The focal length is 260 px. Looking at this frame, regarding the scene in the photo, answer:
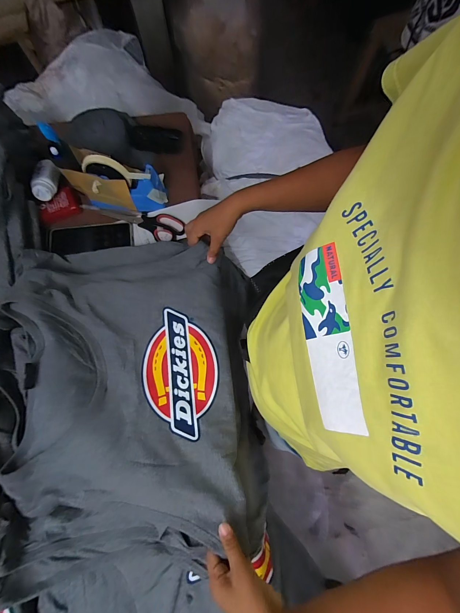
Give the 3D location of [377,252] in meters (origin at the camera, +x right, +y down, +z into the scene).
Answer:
(0.108, -0.038, 0.193)

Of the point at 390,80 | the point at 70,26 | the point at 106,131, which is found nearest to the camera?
the point at 390,80

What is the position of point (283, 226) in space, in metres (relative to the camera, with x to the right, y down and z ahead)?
(0.142, -0.207, 0.705)

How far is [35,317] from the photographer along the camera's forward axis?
446mm

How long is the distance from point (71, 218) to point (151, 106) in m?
0.439

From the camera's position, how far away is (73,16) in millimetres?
1264

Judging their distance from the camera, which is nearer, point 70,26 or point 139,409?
point 139,409

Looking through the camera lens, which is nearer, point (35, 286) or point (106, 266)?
point (35, 286)

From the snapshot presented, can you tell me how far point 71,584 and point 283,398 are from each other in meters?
0.430

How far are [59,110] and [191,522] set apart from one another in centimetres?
95.6

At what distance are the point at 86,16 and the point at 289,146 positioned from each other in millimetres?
1187

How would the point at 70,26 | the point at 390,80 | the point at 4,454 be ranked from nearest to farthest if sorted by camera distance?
the point at 390,80
the point at 4,454
the point at 70,26

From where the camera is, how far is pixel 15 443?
405 mm

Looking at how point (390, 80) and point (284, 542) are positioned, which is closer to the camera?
point (390, 80)

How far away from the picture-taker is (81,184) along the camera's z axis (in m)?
0.533

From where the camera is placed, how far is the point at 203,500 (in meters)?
0.362

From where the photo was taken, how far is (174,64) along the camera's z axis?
1479 millimetres

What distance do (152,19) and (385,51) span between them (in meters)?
1.128

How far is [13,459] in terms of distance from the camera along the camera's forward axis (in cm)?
39.0

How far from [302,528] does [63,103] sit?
1649mm

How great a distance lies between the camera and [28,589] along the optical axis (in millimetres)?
338

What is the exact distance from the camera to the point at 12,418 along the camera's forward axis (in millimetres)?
412

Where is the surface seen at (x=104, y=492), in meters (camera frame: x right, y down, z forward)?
(-0.191, 0.284, 0.374)
